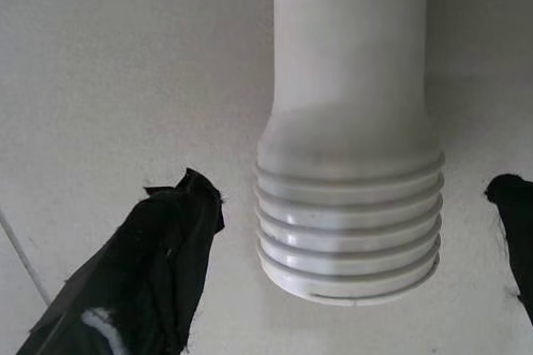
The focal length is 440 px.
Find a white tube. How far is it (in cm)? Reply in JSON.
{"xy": [350, 158], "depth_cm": 9.0}
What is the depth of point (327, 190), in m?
0.090
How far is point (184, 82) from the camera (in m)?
0.131
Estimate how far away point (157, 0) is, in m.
0.124
